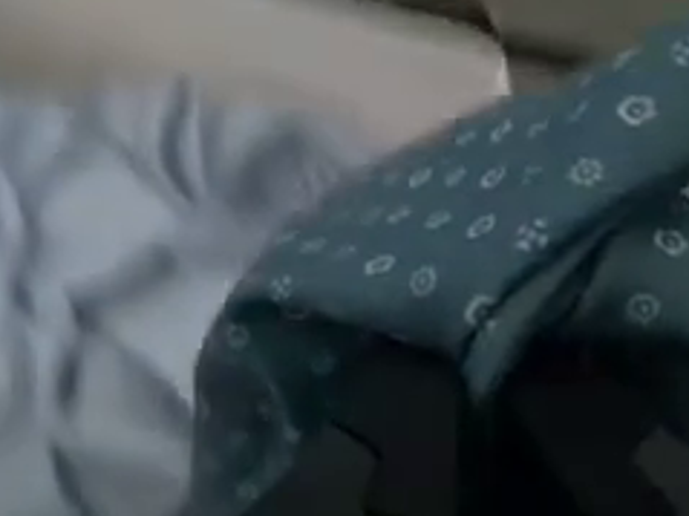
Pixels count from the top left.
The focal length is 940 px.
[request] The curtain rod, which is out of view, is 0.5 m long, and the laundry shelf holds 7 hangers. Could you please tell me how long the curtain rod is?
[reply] The curtain rod is 0.5 m long.
[request] Give the depth of the spot at x=511, y=384 relative to the camera. Use centimetres. Roughly is fine. Format: JSON
[reply] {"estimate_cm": 8}
[request] What's the distance from my viewpoint to the teal cloth at x=552, y=246 (centimetres)? Roughly is fine. Format: JSON
[reply] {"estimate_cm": 9}
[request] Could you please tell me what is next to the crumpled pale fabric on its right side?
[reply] A patterned piece of fabric is to the right of the crumpled pale fabric.
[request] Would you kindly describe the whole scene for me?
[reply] This is a slightly blurry close-up of fabrics. A teal cloth with small white ring-like and floral motifs fills much of the right side, with dark shadows beneath it. Wrinkled pale grey-blue fabric lies on the left, and a plain beige surface is visible behind them.
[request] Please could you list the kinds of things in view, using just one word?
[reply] Fabrics
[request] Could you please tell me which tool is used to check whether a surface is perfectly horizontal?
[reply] A spirit level
